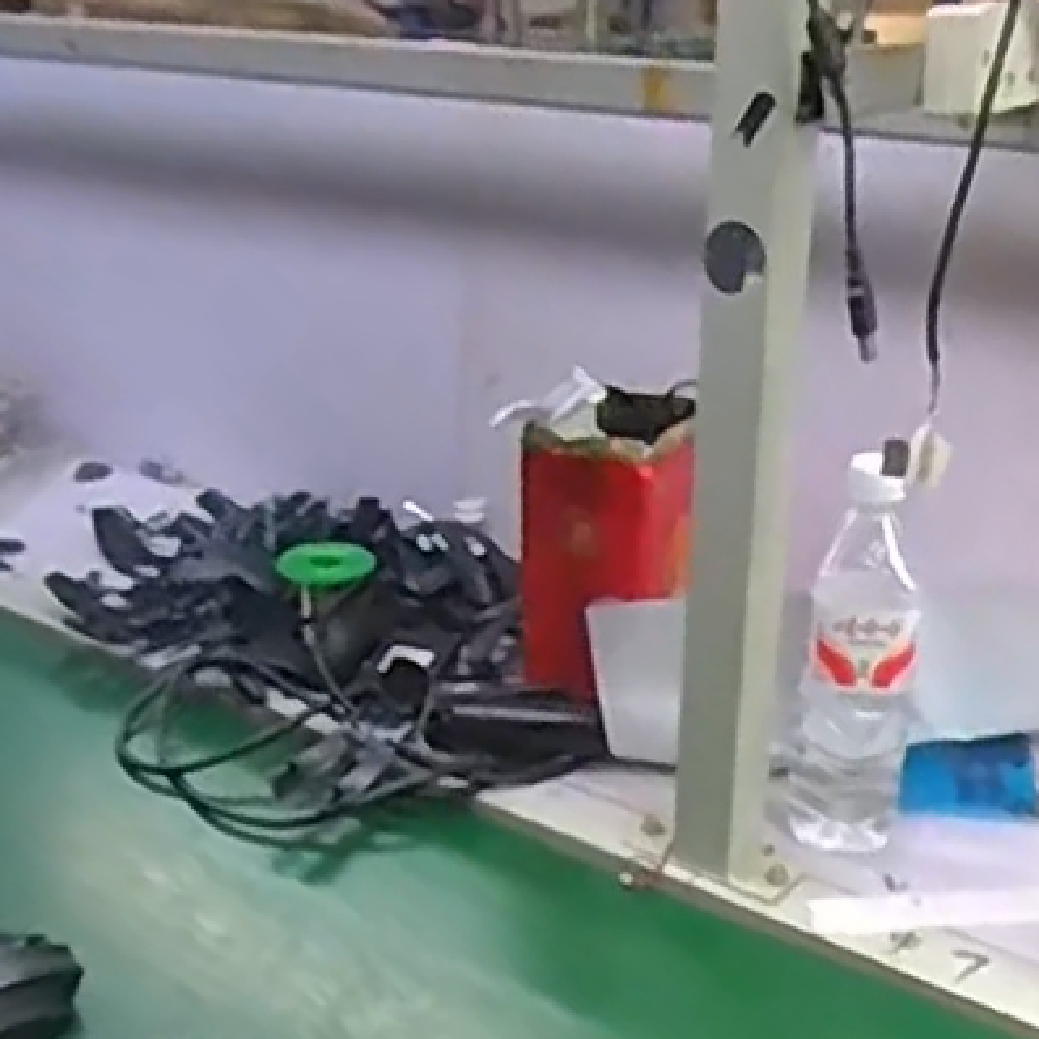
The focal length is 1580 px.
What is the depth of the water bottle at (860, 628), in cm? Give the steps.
Endpoints: (882, 455), (829, 852)
Actual size ~ 22.5 cm
Size in pixels = sqrt((882 - 829)**2 + (852 - 455)**2) = 401 px
Distance = focal length * actual size / size in pixels = 1580 * 22.5 / 401 = 88.7 cm
